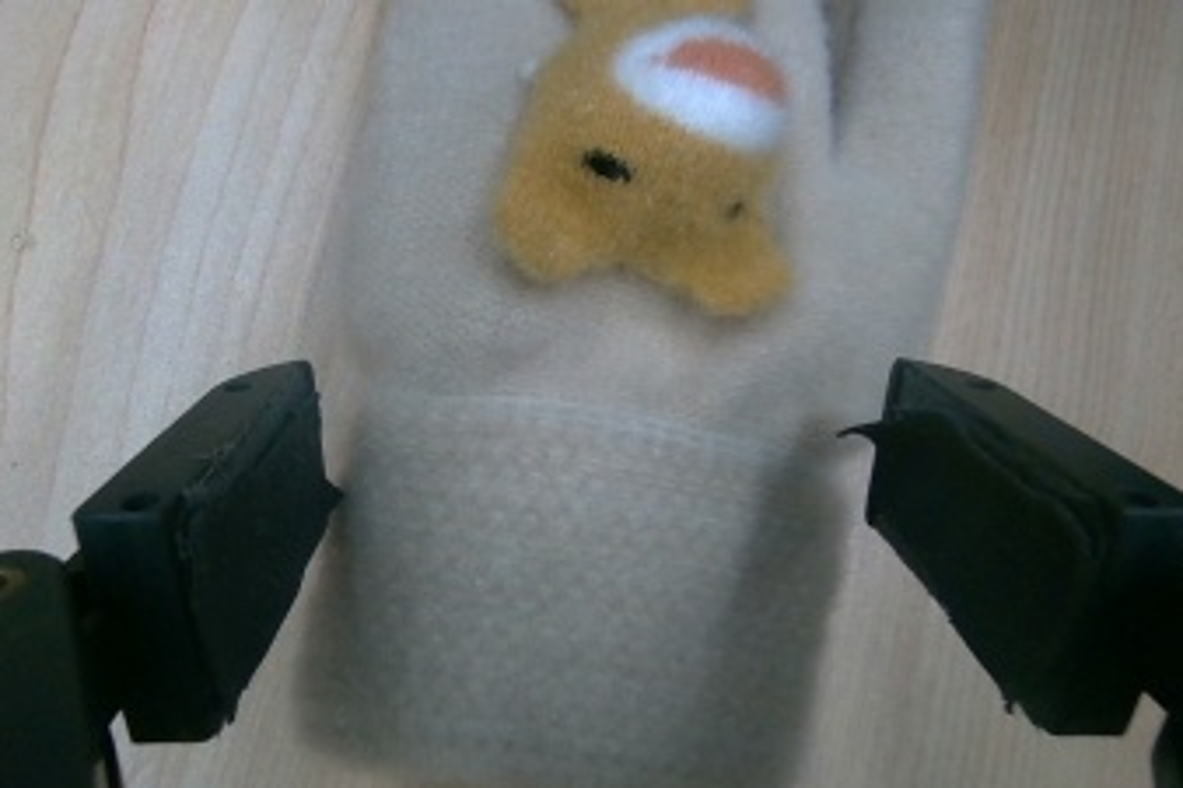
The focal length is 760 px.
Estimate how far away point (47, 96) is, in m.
0.143
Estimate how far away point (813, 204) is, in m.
0.116
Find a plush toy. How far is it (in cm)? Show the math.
Pixel: (638, 173)
Edge pixels: (509, 157), (775, 157)
Size in the image = 775 - 509 = 266 px
Actual size ~ 3.3 cm
Depth = focal length * actual size / size in the image = 760 * 3.3 / 266 = 9.4 cm
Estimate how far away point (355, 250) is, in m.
0.112
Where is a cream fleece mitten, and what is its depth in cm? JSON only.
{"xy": [568, 607], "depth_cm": 9.7}
